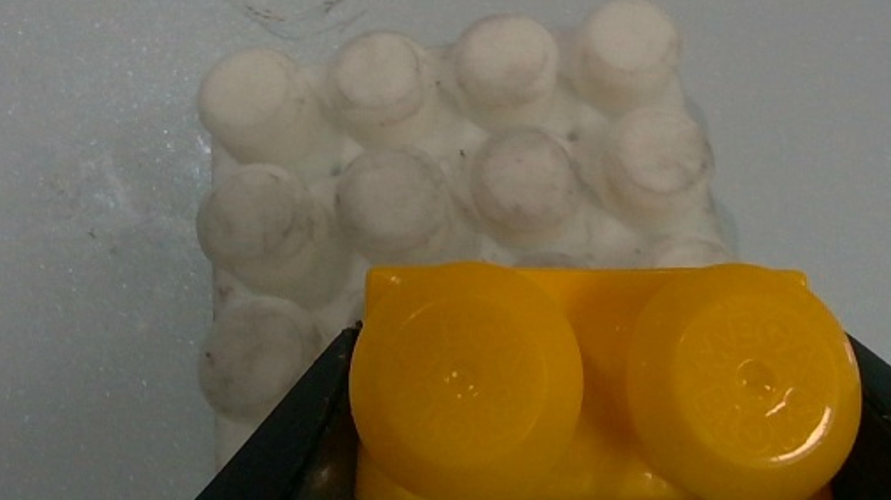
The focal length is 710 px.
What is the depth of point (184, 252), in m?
0.180
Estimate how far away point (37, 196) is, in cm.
18.5
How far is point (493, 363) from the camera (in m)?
0.073
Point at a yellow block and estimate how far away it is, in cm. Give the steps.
Pixel: (685, 386)
Edge pixels: (351, 383), (858, 386)
Apparent size = sqrt((858 - 351)^2 + (386 - 383)^2) = 507 px
True size: about 5.4 cm
Distance = focal length * true size / apparent size = 710 * 5.4 / 507 = 7.6 cm
